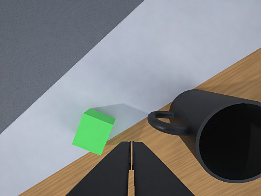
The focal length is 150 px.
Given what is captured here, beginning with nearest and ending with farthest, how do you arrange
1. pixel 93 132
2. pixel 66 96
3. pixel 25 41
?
pixel 93 132 → pixel 66 96 → pixel 25 41

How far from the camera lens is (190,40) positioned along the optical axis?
0.202 metres

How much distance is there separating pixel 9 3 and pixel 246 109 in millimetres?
1556

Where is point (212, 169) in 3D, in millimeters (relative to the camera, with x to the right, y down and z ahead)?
(75, 65, 134)

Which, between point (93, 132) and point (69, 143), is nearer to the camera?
point (93, 132)

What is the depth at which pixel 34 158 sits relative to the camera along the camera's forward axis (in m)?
0.233

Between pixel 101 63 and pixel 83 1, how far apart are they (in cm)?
112.7

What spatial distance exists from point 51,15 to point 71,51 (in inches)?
11.46

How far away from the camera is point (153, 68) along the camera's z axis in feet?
0.684

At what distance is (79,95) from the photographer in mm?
217

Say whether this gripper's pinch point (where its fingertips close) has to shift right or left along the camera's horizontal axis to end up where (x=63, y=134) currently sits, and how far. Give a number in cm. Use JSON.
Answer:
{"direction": "left", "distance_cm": 10.4}

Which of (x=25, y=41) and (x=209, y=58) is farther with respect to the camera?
(x=25, y=41)

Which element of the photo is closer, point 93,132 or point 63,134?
point 93,132

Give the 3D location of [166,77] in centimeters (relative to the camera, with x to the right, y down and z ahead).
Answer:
(5.1, -2.9, 21.0)

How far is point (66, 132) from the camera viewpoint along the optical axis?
226 mm

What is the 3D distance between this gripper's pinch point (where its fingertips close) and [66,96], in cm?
13.8

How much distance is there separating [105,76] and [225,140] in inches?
6.97

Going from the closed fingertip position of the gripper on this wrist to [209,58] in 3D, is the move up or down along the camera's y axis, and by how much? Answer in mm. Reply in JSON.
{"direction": "up", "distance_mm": 96}

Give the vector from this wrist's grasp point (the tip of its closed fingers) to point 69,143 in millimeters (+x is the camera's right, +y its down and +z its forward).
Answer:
(-96, 30, 100)

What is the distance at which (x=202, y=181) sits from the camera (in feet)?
0.760

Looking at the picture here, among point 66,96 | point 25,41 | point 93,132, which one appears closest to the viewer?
point 93,132

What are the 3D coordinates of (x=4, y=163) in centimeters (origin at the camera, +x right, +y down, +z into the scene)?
(-20.2, 10.6, 23.6)

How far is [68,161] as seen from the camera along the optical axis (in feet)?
0.763

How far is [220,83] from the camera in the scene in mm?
209

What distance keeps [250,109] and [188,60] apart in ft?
0.317

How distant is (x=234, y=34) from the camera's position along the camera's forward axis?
200mm

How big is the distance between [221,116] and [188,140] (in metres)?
0.096
